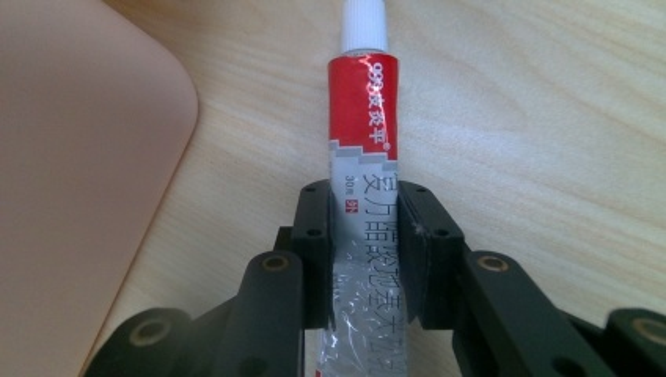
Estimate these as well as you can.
Taking the red-and-silver tube at (366, 157) as the reference, the spot at (462, 134) is farther away by 23 mm.
Of the pink box at (77, 157) and the wooden table at (533, 118), the more remote from the camera is the wooden table.
From the lens, the spot at (32, 129) is about 70 mm away.
The image puts the spot at (362, 256) at a depth of 92 mm.
The spot at (643, 96) has a depth from the camera of 106 mm.
In the real scene, the spot at (456, 38) and the red-and-silver tube at (366, 157) are separated by 59 mm, point to point.
